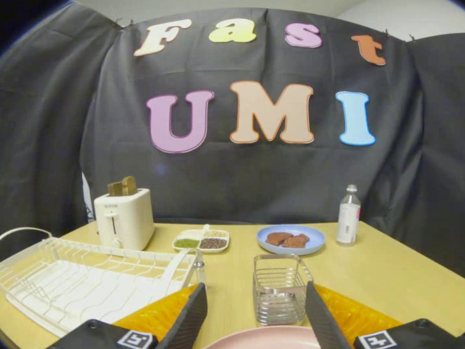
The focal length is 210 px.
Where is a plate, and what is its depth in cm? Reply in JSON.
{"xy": [290, 228], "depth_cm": 71.1}
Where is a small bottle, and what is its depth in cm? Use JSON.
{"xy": [349, 208], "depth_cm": 59.5}
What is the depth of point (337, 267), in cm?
46.5
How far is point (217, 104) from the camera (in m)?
0.792
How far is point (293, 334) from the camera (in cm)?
23.2
